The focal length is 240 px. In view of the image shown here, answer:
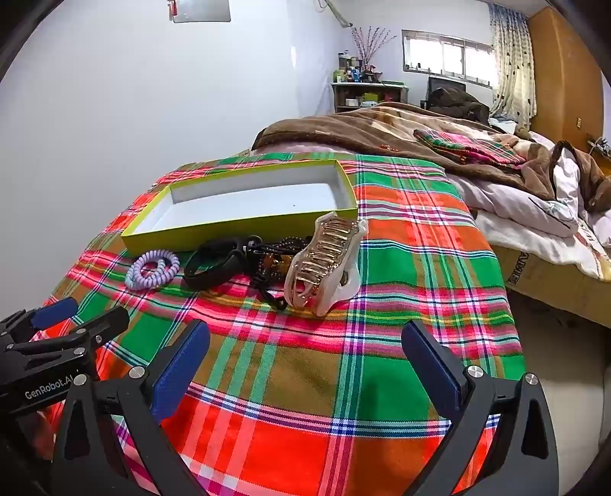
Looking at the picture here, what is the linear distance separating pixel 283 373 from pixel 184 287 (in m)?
0.127

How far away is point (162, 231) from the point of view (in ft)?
0.706

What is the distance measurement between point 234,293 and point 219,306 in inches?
0.66

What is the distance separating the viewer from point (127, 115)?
628 millimetres

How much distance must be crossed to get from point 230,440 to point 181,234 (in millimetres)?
195

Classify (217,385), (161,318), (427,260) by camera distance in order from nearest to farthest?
(217,385) < (161,318) < (427,260)

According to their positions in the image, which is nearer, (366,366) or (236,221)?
(366,366)

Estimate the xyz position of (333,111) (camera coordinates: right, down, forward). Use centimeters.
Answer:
(30.1, -147.3, 207.1)

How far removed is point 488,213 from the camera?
42.6 centimetres

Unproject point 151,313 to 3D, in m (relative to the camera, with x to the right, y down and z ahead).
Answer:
(-0.138, 0.053, 0.177)

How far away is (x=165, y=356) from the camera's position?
0.074 m

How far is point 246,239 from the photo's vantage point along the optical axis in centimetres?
21.4

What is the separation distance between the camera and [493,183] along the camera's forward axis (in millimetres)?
411

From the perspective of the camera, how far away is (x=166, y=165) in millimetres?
898

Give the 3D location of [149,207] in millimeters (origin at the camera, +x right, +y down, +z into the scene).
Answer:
(-224, -70, 284)

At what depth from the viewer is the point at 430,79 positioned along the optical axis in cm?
163.8

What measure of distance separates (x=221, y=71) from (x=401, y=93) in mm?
1698

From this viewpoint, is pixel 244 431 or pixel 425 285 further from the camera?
pixel 425 285

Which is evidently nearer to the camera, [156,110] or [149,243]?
[149,243]

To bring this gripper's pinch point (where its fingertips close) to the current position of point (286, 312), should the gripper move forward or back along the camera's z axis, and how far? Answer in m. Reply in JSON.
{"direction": "forward", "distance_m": 0.043}

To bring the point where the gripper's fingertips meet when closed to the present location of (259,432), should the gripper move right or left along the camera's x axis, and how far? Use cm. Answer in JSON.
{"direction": "left", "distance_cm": 2.6}

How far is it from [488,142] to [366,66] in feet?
6.549

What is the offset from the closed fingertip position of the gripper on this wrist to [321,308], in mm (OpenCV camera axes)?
(10, -3, 20)

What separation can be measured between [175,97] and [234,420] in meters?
1.208

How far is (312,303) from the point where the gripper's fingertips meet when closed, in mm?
21

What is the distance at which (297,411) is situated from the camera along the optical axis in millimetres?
114

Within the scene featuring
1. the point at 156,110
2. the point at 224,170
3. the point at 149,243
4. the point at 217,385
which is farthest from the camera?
the point at 156,110
